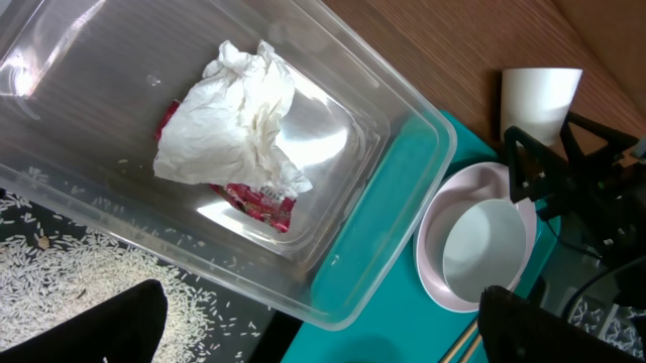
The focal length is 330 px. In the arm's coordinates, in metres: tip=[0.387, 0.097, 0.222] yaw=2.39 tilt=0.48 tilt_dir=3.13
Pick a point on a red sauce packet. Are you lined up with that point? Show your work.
Red sauce packet: at (263, 205)
Where the gripper would land: (240, 192)
Error right in the picture ≈ 0.019 m
Error up in the picture ≈ -0.012 m
Picture right, in the arm's axes = (cos(yaw), sin(yaw)) = (cos(2.39), sin(2.39)) = (-0.731, 0.683)
Picture up, in the arm's axes = (-sin(yaw), cos(yaw)) = (-0.683, -0.731)
Move = error right × picture right + error up × picture up = 0.019 × (-0.731, 0.683) + (-0.012) × (-0.683, -0.731) = (-0.006, 0.022) m
Goal = tip + move = (0.387, 0.097) + (-0.006, 0.022) = (0.381, 0.119) m
Length of the move = √((-0.006)² + 0.022²) = 0.023 m
Lined up (within 0.02 m)? 0.023 ≥ 0.02, so no
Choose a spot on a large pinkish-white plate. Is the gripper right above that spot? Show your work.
Large pinkish-white plate: at (478, 183)
Where the gripper would land: (240, 192)
Error right in the picture ≈ 0.283 m
Error up in the picture ≈ -0.007 m (measured in the arm's xy plane; from this camera angle, the point appears above the landing spot)
Picture right, in the arm's axes = (cos(yaw), sin(yaw)) = (cos(2.39), sin(2.39)) = (-0.731, 0.683)
Picture up, in the arm's axes = (-sin(yaw), cos(yaw)) = (-0.683, -0.731)
Move = error right × picture right + error up × picture up = 0.283 × (-0.731, 0.683) + (-0.007) × (-0.683, -0.731) = (-0.202, 0.198) m
Goal = tip + move = (0.387, 0.097) + (-0.202, 0.198) = (0.185, 0.295) m
Length of the move = √((-0.202)² + 0.198²) = 0.283 m
Lined up (within 0.02 m)? 0.283 ≥ 0.02, so no
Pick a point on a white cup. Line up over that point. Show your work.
White cup: at (539, 89)
Where the gripper would land: (240, 192)
Error right in the picture ≈ 0.313 m
Error up in the picture ≈ 0.100 m
Picture right, in the arm's axes = (cos(yaw), sin(yaw)) = (cos(2.39), sin(2.39)) = (-0.731, 0.683)
Picture up, in the arm's axes = (-sin(yaw), cos(yaw)) = (-0.683, -0.731)
Move = error right × picture right + error up × picture up = 0.313 × (-0.731, 0.683) + 0.100 × (-0.683, -0.731) = (-0.297, 0.141) m
Goal = tip + move = (0.387, 0.097) + (-0.297, 0.141) = (0.090, 0.238) m
Length of the move = √((-0.297)² + 0.141²) = 0.329 m
Lined up to begin with (within 0.02 m)? 0.329 ≥ 0.02, so no
